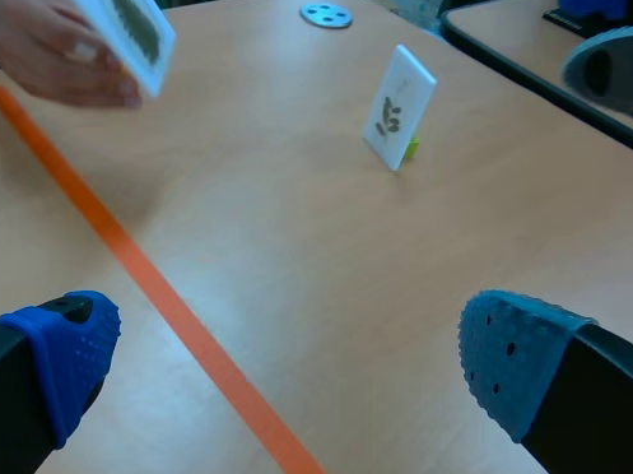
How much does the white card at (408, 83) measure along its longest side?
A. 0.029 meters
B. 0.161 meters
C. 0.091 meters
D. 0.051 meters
C
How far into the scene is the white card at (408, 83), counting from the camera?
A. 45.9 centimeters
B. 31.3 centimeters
A
